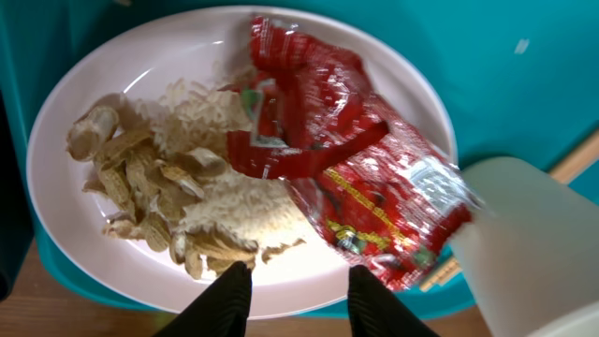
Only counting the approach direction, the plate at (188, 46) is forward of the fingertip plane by 41 mm.
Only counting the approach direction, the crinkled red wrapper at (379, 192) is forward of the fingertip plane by 33 mm.
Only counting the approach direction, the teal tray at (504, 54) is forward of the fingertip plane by 68 mm.
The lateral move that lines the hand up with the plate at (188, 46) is 38 mm to the left.
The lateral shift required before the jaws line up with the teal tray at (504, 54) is 89 mm to the right.
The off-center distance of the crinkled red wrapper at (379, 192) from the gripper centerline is 32 mm to the right.
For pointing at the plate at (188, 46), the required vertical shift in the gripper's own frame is up.
